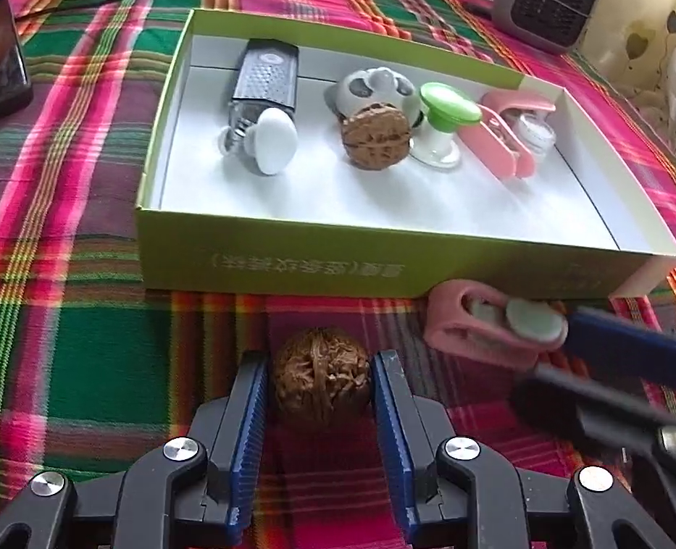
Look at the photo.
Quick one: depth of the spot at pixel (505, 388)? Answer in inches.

~5.8 in

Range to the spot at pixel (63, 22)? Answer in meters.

~0.220 m

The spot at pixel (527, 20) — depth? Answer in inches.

~15.7 in

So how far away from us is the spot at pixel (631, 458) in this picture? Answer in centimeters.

~8.5 cm

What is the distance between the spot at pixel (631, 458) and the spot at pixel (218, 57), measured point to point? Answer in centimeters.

~24.4 cm

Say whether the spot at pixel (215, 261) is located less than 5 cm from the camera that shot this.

no

